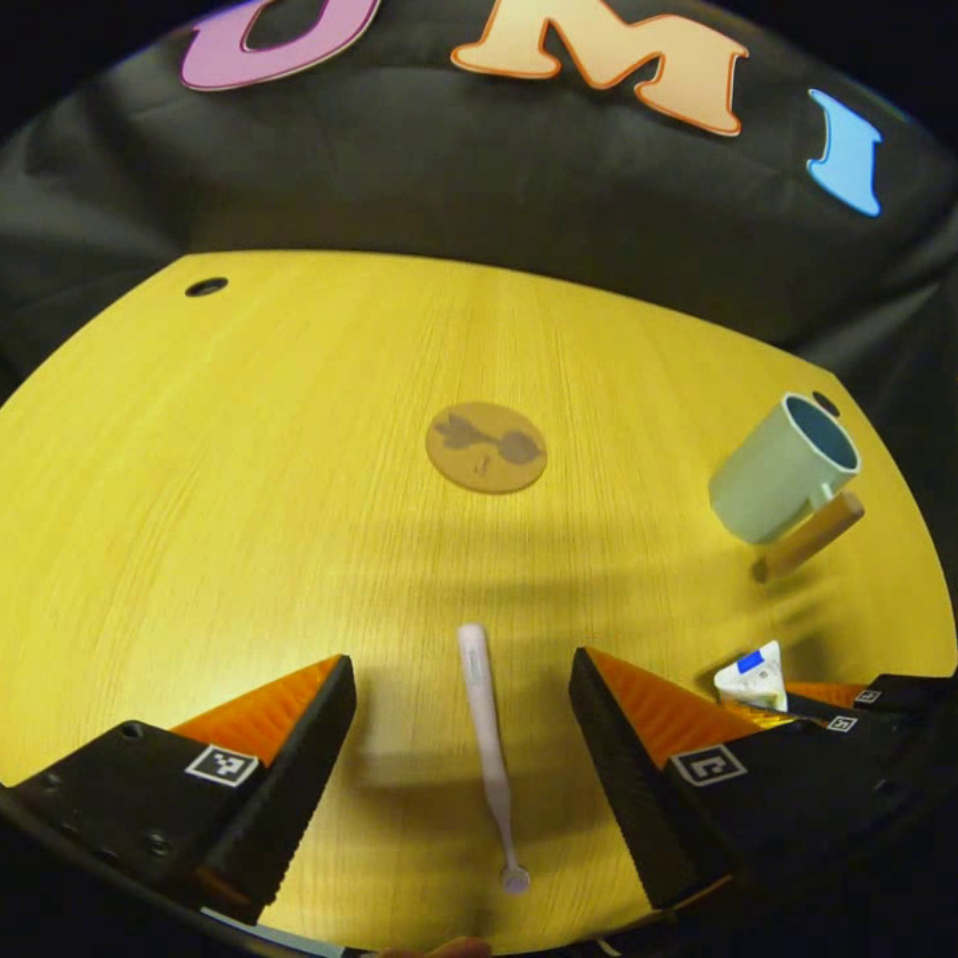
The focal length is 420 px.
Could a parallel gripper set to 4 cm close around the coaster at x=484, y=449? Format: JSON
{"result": false}

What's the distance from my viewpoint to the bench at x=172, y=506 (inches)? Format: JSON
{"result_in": 8.6}

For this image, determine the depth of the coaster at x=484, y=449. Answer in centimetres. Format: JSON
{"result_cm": 29.0}

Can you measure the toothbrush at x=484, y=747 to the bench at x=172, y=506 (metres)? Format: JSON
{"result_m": 0.233}

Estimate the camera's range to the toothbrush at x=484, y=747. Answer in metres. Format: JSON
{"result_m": 0.165}

